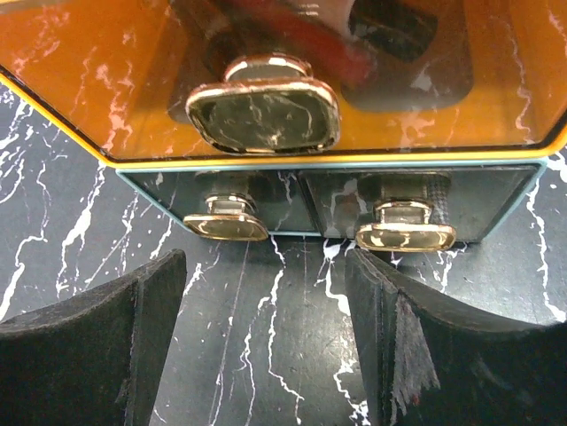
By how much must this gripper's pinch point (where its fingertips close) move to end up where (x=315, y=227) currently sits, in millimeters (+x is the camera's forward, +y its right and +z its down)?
(29, 24, -11)

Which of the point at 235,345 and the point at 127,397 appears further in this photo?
the point at 235,345

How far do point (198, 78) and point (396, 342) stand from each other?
88 millimetres

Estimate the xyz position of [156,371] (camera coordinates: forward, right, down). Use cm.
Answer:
(11.2, -4.2, 5.0)

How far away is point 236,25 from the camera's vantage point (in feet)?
0.260

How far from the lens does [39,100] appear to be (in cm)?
11.2

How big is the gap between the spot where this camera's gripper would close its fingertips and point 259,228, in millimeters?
14

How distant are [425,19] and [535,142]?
0.058 m

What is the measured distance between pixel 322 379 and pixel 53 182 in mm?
241

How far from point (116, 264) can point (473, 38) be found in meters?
0.217

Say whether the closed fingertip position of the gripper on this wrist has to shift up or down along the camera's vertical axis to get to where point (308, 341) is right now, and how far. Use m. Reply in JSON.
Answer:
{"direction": "down", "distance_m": 0.045}

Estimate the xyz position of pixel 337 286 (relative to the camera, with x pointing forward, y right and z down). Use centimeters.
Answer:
(18.1, 2.8, 3.6)

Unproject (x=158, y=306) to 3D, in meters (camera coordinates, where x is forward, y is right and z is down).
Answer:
(0.114, -0.041, 0.030)

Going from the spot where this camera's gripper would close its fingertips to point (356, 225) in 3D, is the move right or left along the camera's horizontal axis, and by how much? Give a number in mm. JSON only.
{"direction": "right", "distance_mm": 43}

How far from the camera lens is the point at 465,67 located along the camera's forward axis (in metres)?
0.082

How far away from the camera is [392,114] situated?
3.92 inches

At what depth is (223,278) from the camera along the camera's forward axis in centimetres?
19.8

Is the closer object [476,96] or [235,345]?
[476,96]

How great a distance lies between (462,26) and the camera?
0.239ft

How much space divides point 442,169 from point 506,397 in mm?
80

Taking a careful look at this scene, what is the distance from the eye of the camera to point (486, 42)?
7.6 centimetres

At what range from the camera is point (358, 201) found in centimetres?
14.5

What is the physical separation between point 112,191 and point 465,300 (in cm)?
23.1

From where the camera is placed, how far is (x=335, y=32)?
78 millimetres

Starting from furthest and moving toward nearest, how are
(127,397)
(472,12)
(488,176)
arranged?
(488,176)
(127,397)
(472,12)

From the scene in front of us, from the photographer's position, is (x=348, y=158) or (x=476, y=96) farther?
(x=348, y=158)

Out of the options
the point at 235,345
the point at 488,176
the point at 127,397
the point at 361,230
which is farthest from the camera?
the point at 235,345
